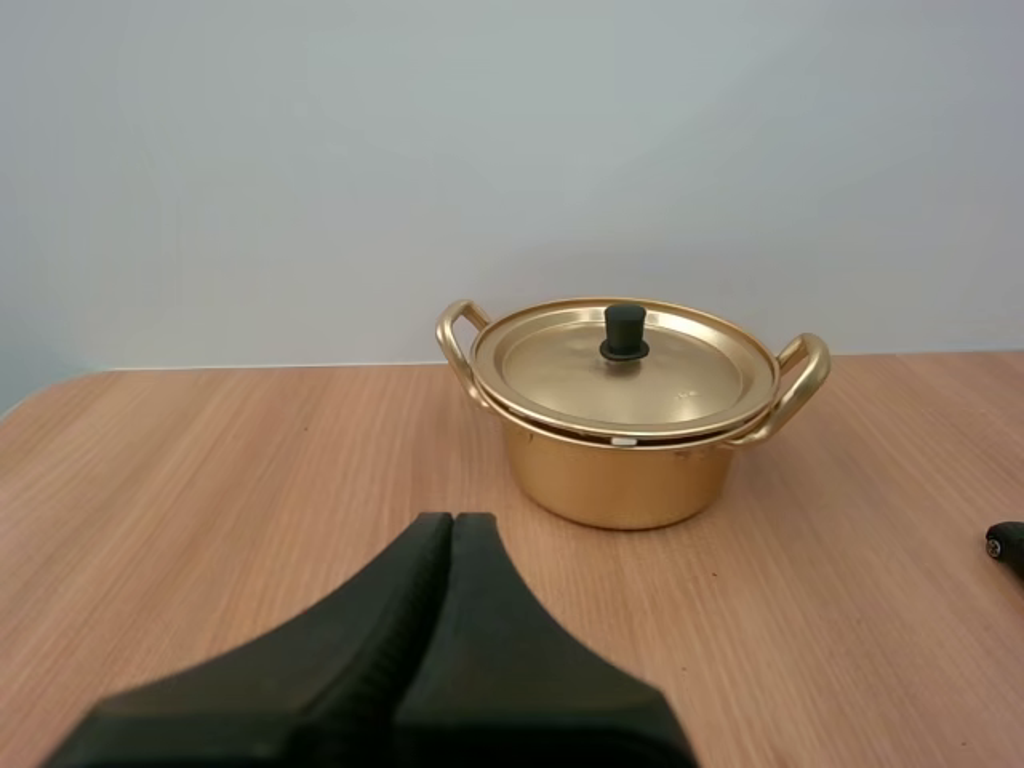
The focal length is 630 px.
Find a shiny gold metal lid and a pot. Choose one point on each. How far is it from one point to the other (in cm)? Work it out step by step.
Shiny gold metal lid: pixel (634, 368), depth ≈ 33.5 cm
Pot: pixel (628, 400), depth ≈ 30.9 cm
Difference in the image plane ≈ 1.8 cm
Depth difference = 33.5 - 30.9 = 2.6 cm
Distance = √(difference in the image plane² + depth difference²) = √(1.8² + 2.6²) = 3.2 cm
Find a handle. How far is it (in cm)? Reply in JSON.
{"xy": [482, 320], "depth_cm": 39.2}
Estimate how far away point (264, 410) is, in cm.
44.9
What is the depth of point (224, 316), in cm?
48.1
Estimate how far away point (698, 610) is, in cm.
28.6
